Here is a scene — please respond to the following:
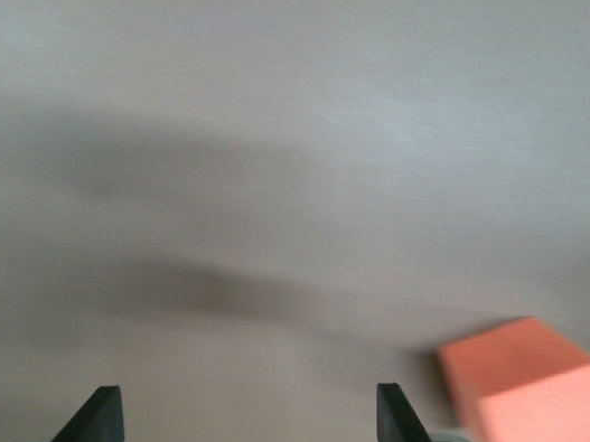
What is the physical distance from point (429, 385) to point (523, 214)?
119mm

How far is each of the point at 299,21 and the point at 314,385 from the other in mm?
211

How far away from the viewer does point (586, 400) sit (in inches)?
8.42

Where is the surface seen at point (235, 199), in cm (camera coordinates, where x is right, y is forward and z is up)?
(-3.4, 24.5, 1.2)

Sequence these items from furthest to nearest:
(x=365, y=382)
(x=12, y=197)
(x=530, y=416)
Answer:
(x=365, y=382)
(x=12, y=197)
(x=530, y=416)

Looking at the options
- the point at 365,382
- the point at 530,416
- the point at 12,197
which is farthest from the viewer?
the point at 365,382

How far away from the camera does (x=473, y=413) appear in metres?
0.235

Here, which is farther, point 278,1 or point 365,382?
point 365,382

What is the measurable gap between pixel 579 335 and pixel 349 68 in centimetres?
21.4

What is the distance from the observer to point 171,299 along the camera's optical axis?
25.4 centimetres

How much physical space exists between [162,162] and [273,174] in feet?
0.204

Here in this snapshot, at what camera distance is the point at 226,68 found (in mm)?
232

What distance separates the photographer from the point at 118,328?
0.256 m

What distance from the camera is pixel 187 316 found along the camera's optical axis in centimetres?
25.7

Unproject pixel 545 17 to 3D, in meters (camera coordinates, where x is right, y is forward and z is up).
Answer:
(0.132, 0.235, 0.108)

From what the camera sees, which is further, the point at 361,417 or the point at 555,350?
the point at 361,417

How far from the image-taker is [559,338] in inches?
9.40

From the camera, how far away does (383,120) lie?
24.0cm

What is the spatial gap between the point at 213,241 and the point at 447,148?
14.2 centimetres

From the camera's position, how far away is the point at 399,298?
0.259 m

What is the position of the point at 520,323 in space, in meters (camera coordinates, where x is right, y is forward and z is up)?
(0.135, 0.262, -0.062)

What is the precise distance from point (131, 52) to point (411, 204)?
0.174 meters

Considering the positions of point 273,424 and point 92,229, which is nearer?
point 92,229
